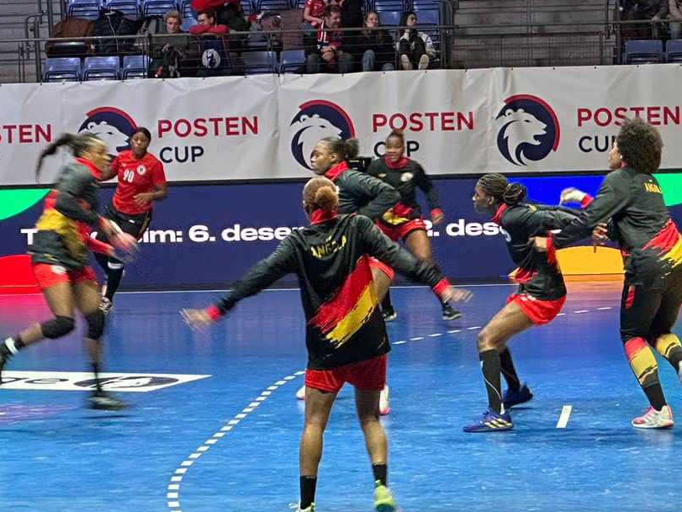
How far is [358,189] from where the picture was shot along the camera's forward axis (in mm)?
13310

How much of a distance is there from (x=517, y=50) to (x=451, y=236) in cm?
376

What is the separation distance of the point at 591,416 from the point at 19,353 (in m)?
6.92

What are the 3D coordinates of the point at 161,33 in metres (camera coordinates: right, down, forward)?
(-2.74, -3.39, 25.87)

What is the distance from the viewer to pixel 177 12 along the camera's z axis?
2595 cm

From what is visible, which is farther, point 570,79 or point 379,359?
point 570,79

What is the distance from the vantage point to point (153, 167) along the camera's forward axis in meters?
20.3

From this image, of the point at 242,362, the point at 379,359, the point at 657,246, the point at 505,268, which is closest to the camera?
the point at 379,359

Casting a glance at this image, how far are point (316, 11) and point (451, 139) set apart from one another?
2.96 m

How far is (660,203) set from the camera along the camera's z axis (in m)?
12.4

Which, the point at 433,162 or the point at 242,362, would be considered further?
the point at 433,162

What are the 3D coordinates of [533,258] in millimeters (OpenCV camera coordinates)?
(1438, 19, 12645)

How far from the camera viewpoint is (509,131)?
24.0m

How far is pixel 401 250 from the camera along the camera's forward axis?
388 inches

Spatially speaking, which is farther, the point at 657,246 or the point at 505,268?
the point at 505,268

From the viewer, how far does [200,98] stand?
80.0 ft

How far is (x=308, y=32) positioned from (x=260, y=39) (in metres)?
1.66

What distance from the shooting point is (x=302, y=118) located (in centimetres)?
2420

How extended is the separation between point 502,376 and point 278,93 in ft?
35.0

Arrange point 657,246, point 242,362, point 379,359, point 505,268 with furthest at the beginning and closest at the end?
point 505,268, point 242,362, point 657,246, point 379,359

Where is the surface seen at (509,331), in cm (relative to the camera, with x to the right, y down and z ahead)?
(124, 56, 1253)

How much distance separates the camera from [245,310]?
69.6 feet

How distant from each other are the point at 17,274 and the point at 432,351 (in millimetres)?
8762
